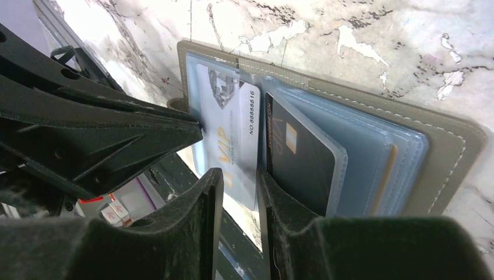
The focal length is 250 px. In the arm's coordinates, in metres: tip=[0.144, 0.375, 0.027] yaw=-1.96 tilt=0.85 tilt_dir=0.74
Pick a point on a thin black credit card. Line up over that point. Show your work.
Thin black credit card: pixel (302, 160)
Spot straight below the gripper: (248, 168)
Error right in the image ~ 0.041 m
Error up in the image ~ 0.029 m
Image right, in the arm's axes = (cos(yaw), sin(yaw)) = (cos(-1.96), sin(-1.96)) = (-0.379, -0.925)
Image up, in the arm's axes = (-sin(yaw), cos(yaw)) = (0.925, -0.379)
Move = error right * image right + error up * image up = 0.041 * (-0.379, -0.925) + 0.029 * (0.925, -0.379) = (0.011, -0.049) m
Target = tip + move = (0.144, 0.375) + (0.011, -0.049) = (0.155, 0.326) m
Length of the move = sqrt(0.011**2 + (-0.049)**2) = 0.050 m
Lined up already (within 0.02 m)? 0.050 >= 0.02, so no
